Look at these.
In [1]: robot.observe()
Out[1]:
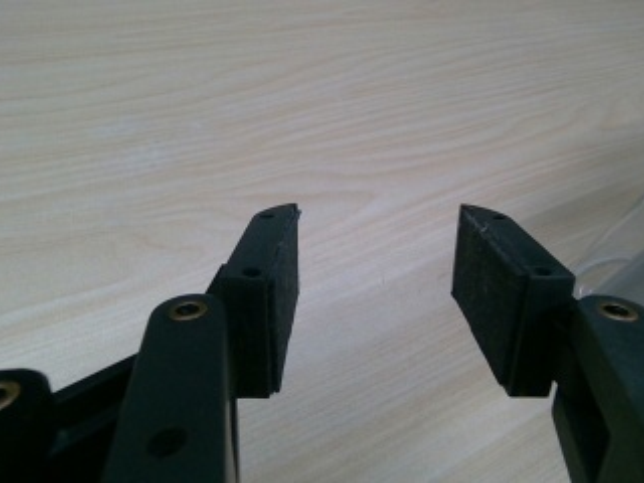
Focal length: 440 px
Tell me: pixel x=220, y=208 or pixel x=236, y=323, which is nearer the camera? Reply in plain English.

It's pixel x=236, y=323.

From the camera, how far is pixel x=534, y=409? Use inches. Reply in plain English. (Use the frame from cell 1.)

7.0 inches or so.

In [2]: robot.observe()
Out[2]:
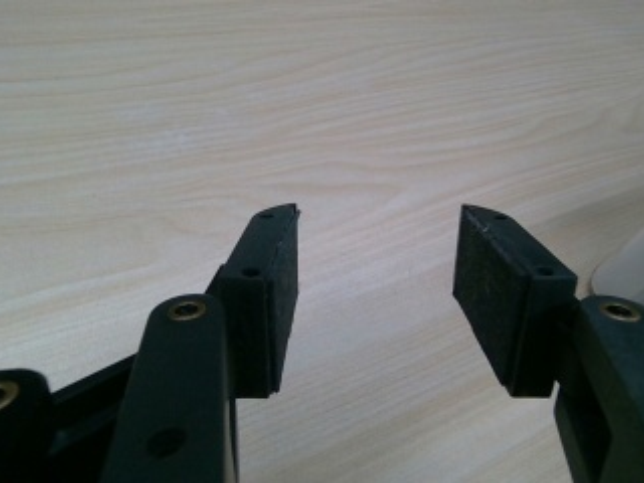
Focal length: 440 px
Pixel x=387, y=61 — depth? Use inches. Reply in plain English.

That's 12.3 inches.

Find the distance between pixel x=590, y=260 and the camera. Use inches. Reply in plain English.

Its depth is about 8.9 inches.

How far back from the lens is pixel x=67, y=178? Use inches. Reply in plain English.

Around 8.3 inches.

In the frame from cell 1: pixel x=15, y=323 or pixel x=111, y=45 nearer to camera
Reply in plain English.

That would be pixel x=15, y=323.

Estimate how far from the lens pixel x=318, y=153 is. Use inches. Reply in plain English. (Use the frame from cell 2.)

Maybe 9.6 inches.

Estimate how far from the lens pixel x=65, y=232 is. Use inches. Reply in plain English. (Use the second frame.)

Close to 7.6 inches.

